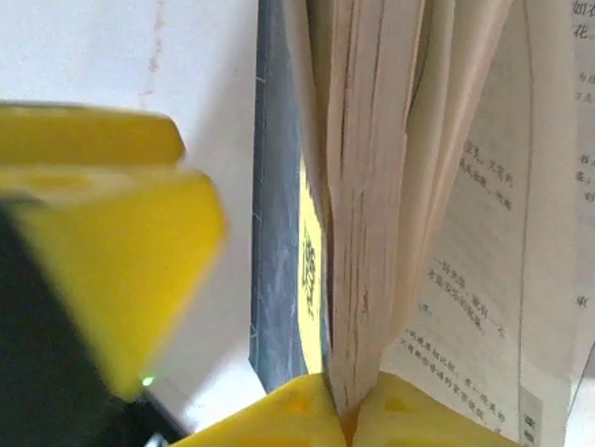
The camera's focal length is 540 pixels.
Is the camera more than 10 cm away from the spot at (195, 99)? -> yes
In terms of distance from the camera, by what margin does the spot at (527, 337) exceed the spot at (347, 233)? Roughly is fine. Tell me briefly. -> 11 cm farther.
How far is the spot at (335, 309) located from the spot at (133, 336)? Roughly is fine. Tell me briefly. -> Close to 4 cm.
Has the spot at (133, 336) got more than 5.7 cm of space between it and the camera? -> yes
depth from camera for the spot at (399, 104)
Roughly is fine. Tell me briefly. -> Approximately 7 cm.
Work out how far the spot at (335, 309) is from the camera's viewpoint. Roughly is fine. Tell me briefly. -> Roughly 8 cm from the viewpoint.
